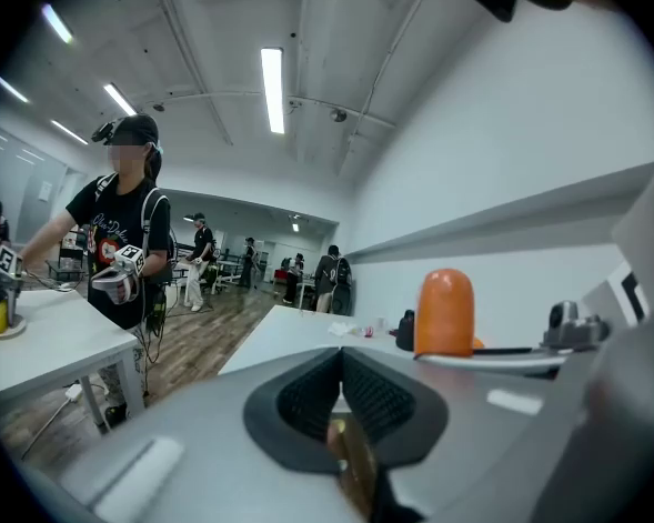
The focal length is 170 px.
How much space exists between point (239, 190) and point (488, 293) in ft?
11.73

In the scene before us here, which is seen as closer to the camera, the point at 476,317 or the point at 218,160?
the point at 476,317

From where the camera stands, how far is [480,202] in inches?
23.54

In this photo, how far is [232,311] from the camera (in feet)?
8.62

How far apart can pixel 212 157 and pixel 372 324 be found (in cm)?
396.1

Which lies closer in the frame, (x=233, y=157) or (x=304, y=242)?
(x=233, y=157)

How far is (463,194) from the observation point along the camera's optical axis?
704 mm

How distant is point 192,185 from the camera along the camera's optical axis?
261.3 cm

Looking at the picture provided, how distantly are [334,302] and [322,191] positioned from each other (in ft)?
7.09

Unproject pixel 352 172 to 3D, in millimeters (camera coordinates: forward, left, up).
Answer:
(2966, -478, 1705)

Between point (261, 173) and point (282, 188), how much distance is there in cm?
51.4

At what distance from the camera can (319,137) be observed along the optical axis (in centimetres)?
234.8

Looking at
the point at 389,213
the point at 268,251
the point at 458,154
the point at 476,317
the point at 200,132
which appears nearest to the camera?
the point at 476,317

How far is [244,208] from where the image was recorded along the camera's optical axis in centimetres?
449.3

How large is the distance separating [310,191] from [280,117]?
1506mm

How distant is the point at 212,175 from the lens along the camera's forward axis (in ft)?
8.84

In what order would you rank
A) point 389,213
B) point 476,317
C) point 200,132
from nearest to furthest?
point 476,317 → point 389,213 → point 200,132

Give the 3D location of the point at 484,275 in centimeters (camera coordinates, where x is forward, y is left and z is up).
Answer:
(64.7, -79.2, -7.1)

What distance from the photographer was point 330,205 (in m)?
3.12

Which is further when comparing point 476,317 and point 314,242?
point 314,242

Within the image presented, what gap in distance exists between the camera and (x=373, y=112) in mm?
1602

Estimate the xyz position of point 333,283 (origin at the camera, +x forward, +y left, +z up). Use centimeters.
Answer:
(206.3, -8.2, -27.7)

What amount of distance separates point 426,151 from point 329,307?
6.420 feet
